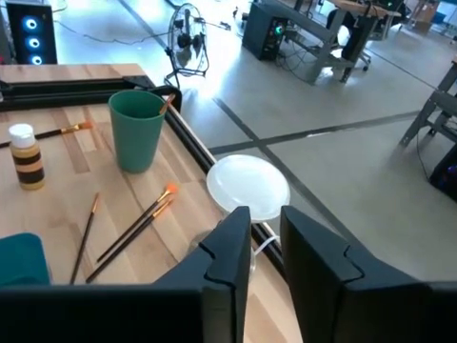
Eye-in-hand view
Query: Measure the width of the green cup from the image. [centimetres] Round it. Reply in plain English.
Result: A grasp on the green cup requires a jaw opening of about 7 cm.
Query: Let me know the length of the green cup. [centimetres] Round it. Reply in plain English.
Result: Tip to tip, the green cup measures about 14 cm.
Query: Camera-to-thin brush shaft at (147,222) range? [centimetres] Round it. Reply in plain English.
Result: The thin brush shaft at (147,222) has a depth from the camera of 47 cm.
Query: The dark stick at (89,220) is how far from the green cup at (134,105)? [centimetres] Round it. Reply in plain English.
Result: The straight-line distance between the green cup at (134,105) and the dark stick at (89,220) is 20 cm.
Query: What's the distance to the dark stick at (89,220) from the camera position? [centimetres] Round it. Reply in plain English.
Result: Seen from the camera, the dark stick at (89,220) lies at a depth of 44 cm.
